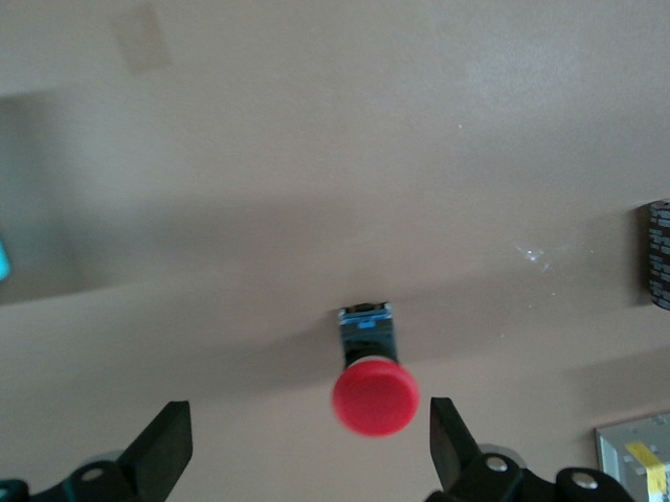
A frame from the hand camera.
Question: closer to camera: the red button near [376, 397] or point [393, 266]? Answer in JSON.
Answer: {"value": "red button near [376, 397]"}

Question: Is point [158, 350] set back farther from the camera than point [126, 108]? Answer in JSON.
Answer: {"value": true}

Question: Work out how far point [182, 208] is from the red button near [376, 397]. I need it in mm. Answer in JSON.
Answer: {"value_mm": 146}

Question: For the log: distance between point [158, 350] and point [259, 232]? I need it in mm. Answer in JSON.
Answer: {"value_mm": 100}

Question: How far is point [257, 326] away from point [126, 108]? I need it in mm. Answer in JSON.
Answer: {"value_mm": 141}

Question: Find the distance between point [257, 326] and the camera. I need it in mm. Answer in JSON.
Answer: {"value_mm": 248}

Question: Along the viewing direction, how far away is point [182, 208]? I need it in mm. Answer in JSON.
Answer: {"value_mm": 228}

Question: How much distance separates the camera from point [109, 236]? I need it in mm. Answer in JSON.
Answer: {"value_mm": 231}

